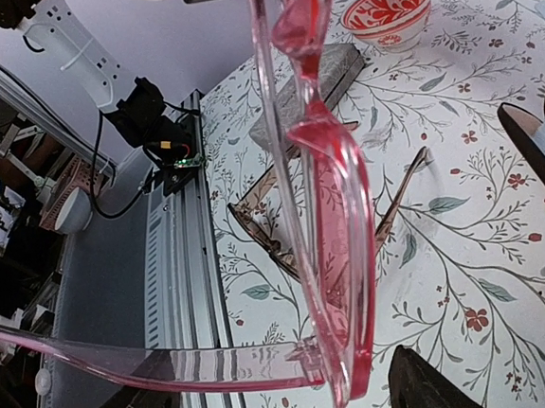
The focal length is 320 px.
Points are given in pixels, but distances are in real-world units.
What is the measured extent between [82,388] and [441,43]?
26.40 inches

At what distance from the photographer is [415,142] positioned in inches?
10.27

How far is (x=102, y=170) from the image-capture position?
73.9 cm

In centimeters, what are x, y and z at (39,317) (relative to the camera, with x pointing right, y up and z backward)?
(-53.7, -25.9, -57.8)

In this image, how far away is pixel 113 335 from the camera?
1.277ft

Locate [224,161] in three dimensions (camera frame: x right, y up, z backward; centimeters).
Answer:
(-6.6, 5.8, -43.8)

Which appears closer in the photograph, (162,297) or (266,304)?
(266,304)

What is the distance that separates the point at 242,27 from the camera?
0.621m

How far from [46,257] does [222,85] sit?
3534mm

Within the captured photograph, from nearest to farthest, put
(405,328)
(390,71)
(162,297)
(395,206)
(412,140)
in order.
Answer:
(405,328), (395,206), (412,140), (390,71), (162,297)

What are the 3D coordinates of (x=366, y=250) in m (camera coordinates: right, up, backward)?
(0.018, -0.009, -0.061)

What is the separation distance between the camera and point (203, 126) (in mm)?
550

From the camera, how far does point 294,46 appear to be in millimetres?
66

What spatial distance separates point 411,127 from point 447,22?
0.181m

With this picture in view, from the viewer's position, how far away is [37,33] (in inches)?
11.56

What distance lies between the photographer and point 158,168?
0.535 metres

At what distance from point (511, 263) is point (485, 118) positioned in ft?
0.423

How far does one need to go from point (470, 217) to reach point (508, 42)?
210mm

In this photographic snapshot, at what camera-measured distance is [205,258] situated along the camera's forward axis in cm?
35.2

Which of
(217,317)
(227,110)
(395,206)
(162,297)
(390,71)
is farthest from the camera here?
(227,110)

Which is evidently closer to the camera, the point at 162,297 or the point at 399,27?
the point at 399,27

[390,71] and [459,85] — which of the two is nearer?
[459,85]

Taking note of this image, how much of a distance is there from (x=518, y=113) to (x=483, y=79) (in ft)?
0.249
